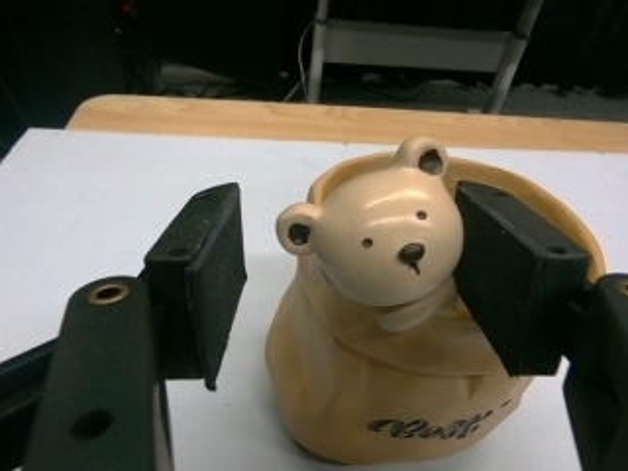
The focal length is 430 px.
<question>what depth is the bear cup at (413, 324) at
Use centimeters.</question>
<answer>8.8 cm</answer>
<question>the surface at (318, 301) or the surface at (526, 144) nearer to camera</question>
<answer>the surface at (318, 301)</answer>
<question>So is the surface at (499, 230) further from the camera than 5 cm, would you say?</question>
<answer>yes</answer>
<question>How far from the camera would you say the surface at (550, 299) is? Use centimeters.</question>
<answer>7.1 cm</answer>
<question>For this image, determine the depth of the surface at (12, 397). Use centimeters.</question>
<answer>6.6 cm</answer>
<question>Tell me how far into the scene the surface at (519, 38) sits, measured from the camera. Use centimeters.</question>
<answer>154.5 cm</answer>
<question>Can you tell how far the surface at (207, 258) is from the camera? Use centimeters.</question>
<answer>7.8 cm</answer>
